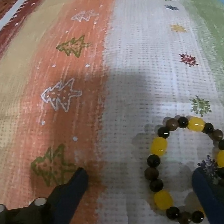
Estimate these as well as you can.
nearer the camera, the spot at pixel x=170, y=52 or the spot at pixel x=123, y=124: spot at pixel x=123, y=124
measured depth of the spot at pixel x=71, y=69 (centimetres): 16.2
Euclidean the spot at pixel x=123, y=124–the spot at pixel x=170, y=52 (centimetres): 9.9
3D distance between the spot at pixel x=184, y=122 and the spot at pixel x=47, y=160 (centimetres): 11.7
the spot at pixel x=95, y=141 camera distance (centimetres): 12.4
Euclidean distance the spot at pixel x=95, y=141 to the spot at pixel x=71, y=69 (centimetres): 8.3
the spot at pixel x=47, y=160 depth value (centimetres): 12.1
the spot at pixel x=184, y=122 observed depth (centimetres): 11.8
